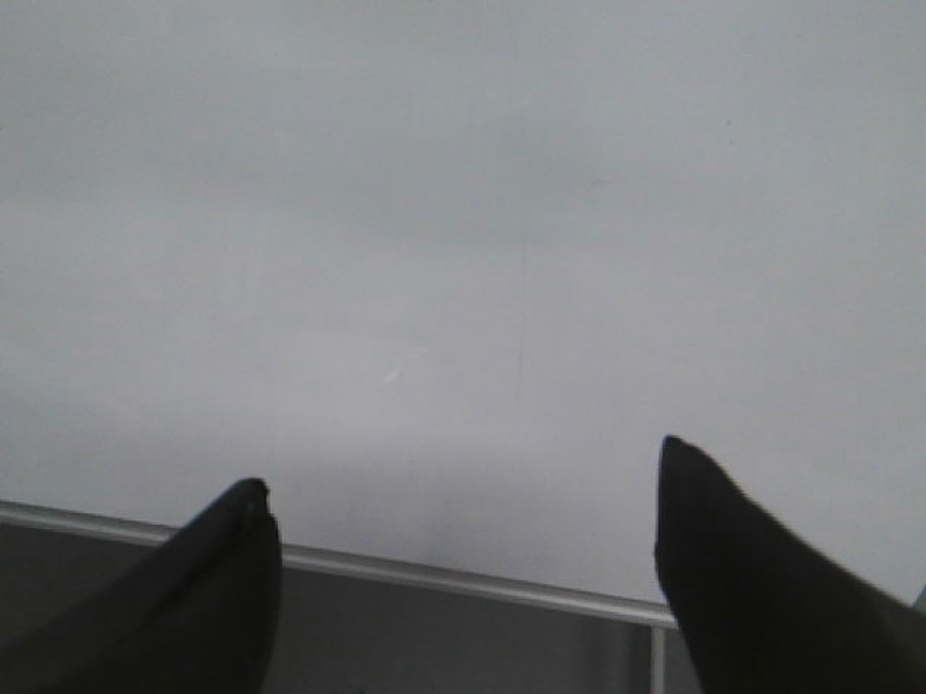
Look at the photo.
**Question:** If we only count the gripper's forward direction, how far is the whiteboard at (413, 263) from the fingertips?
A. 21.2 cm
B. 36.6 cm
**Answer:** A. 21.2 cm

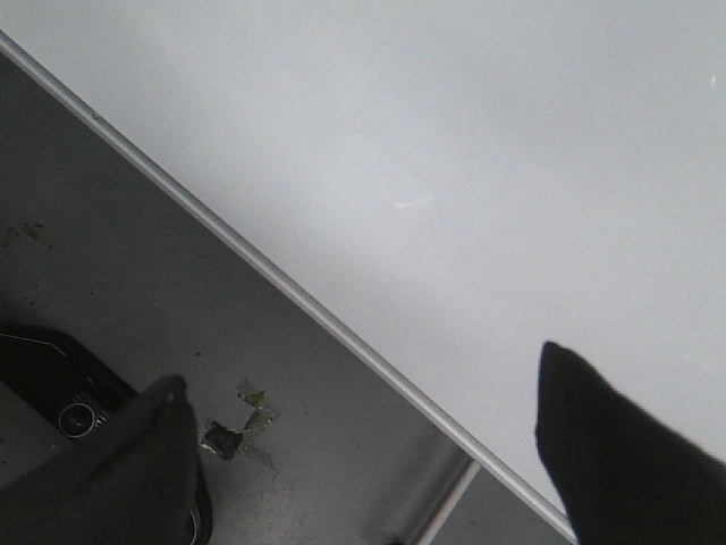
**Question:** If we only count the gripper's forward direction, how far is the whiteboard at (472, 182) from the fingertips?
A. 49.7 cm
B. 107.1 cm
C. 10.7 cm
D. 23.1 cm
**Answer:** D. 23.1 cm

